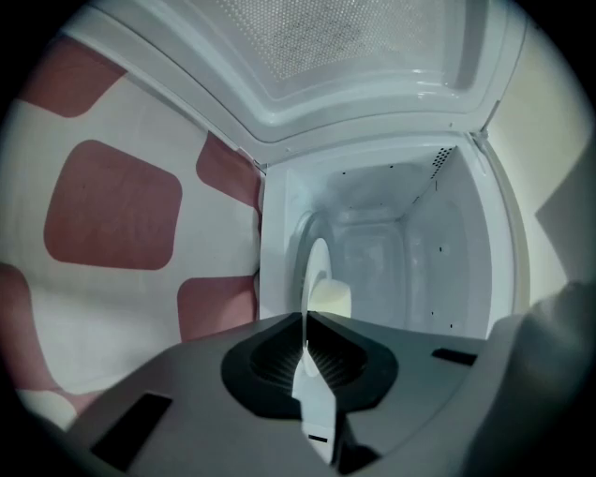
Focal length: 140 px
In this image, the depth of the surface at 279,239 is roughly 13.3 cm.
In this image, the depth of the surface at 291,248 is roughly 13.7 cm.
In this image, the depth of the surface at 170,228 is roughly 7.7 cm.
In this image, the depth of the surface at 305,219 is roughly 16.6 cm.
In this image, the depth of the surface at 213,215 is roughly 11.0 cm.
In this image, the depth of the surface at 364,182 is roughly 19.2 cm.
